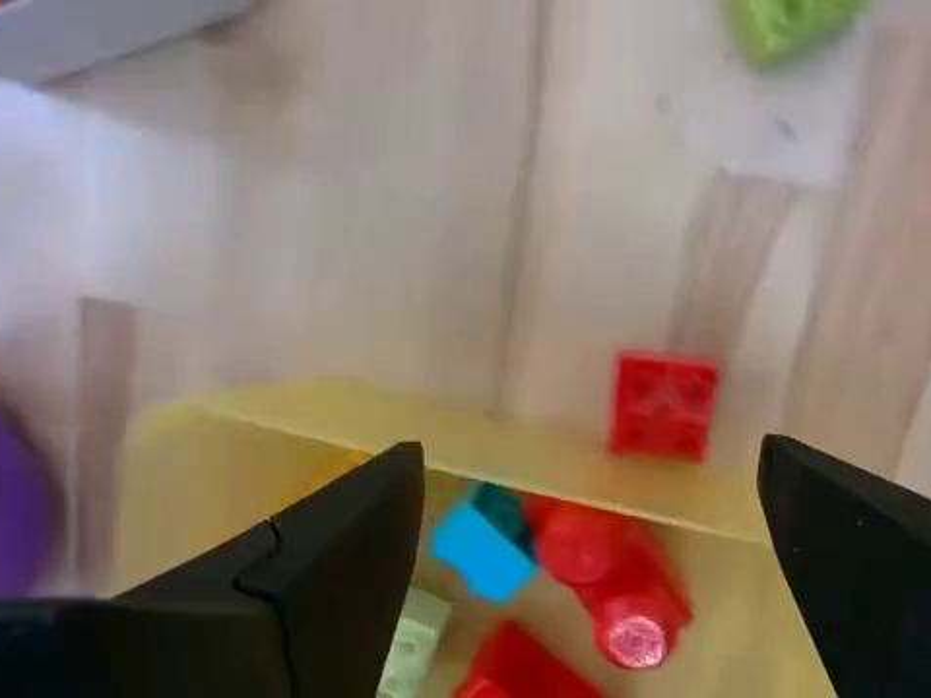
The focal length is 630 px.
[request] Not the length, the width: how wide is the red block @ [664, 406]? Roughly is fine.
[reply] 3cm
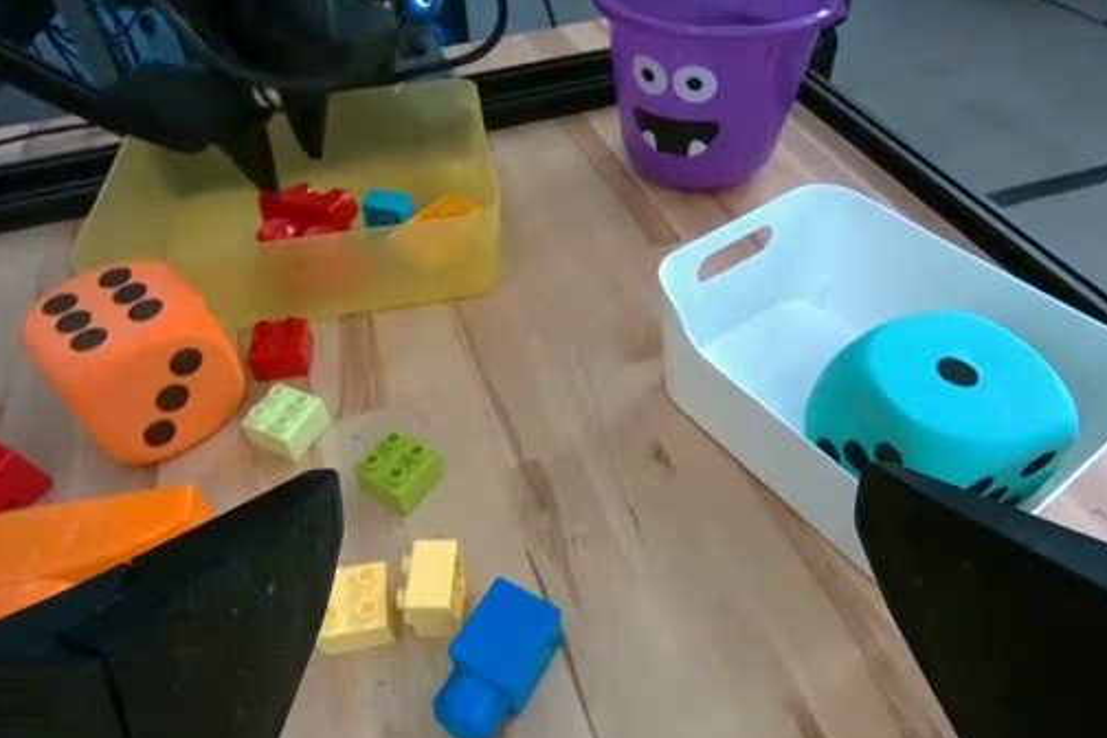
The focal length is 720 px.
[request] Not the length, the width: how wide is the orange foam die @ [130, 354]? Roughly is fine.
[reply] 8cm
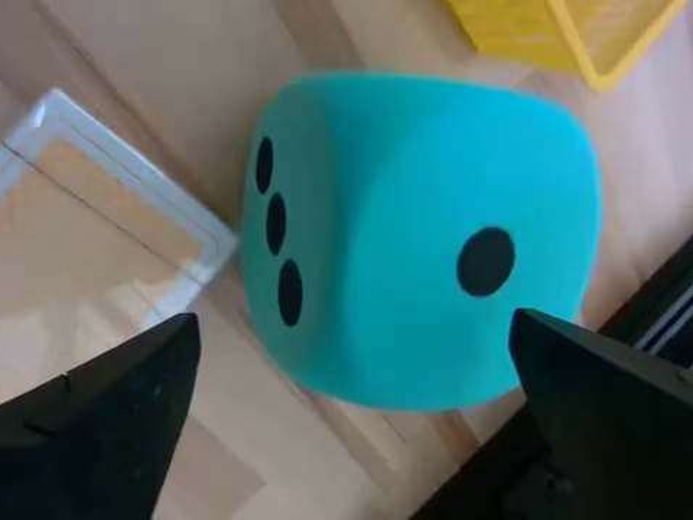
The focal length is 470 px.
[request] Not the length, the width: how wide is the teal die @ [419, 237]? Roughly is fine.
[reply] 10cm
